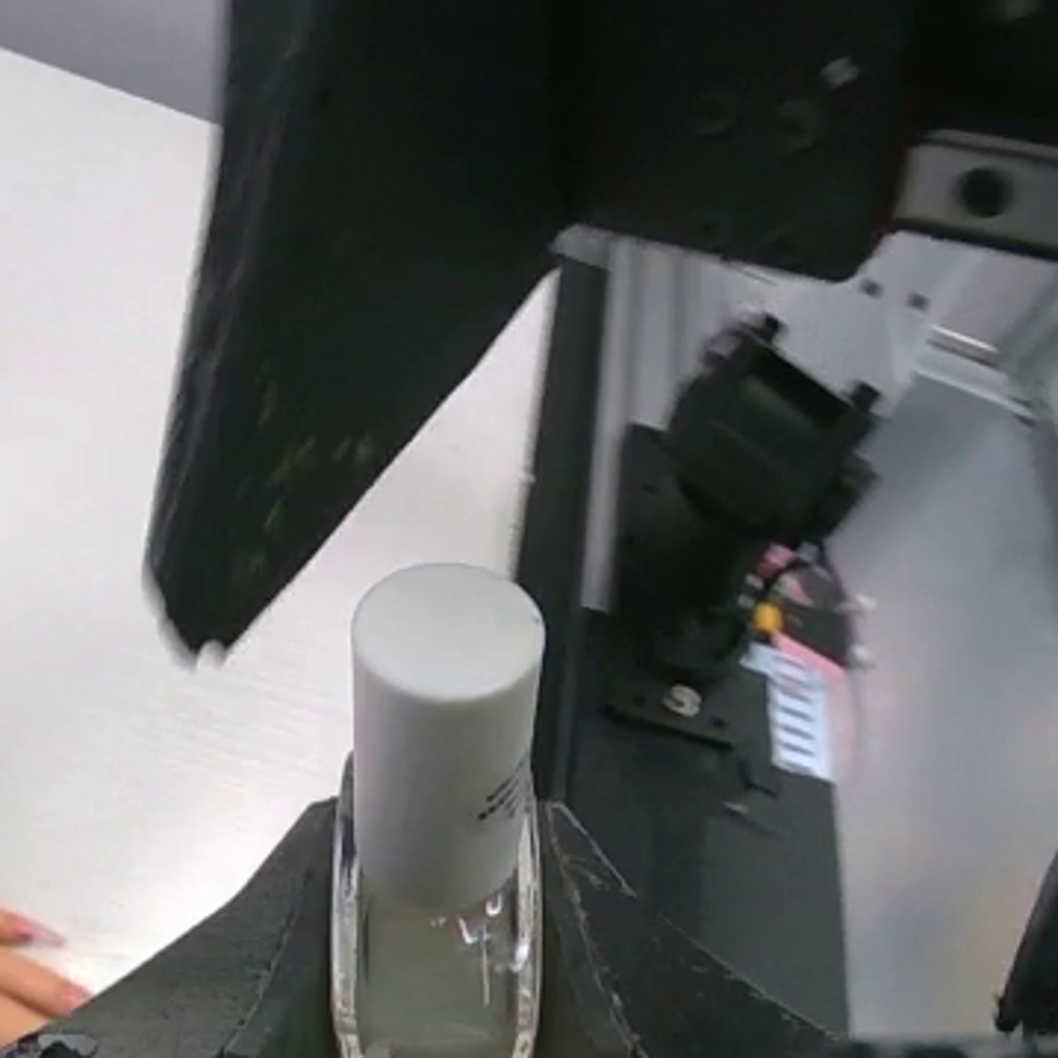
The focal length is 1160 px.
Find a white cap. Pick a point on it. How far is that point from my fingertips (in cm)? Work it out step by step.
Where the fingertips would meet: pixel (441, 829), depth: about 14.9 cm
White cap: pixel (443, 635), depth: about 9.1 cm
Ahead = object depth - fingertip depth = 9.1 - 14.9 = -5.8 cm
Right of the fingertips: about 0.1 cm
Down from the fingertips: about -2.2 cm
Distance = sqrt(ahead^2 + right^2 + down^2) = sqrt((-5.8)^2 + 0.1^2 + (-2.2)^2) = 6.2 cm
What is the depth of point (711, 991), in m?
0.089
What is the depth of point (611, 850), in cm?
48.7
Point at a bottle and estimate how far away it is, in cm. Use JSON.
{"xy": [437, 832], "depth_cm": 10.0}
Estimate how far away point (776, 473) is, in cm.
46.4
